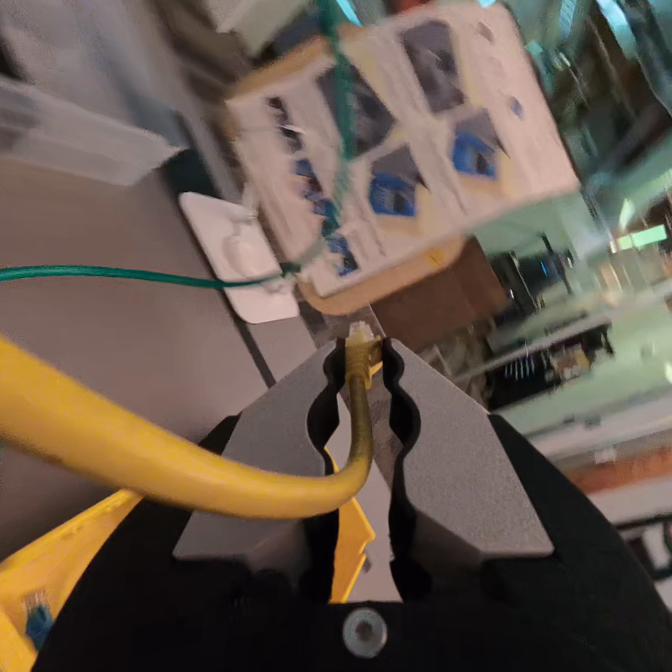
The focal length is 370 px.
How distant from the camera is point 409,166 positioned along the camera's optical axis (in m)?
0.509

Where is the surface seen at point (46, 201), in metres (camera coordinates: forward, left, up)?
(0.439, 0.296, 0.134)

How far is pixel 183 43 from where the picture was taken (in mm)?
2512

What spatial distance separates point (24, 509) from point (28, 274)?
0.206 meters

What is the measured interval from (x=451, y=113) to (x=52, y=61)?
1.650ft

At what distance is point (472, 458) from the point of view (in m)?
0.078

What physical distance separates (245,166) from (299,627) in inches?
21.92

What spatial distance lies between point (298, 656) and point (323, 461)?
41 millimetres

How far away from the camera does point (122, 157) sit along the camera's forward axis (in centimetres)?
47.8

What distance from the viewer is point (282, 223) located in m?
0.523

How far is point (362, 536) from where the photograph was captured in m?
0.431

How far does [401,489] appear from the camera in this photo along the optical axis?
7.2 centimetres

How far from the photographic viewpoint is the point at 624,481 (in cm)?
227.0

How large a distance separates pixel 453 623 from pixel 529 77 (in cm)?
71.1

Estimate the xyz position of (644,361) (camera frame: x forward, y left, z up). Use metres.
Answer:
(3.999, -3.662, -0.322)

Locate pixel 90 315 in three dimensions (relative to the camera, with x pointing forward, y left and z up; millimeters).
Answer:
(413, 247, 16)

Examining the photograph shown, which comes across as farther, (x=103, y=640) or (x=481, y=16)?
(x=481, y=16)

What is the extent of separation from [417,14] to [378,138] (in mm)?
164

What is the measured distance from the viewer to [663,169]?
3862mm
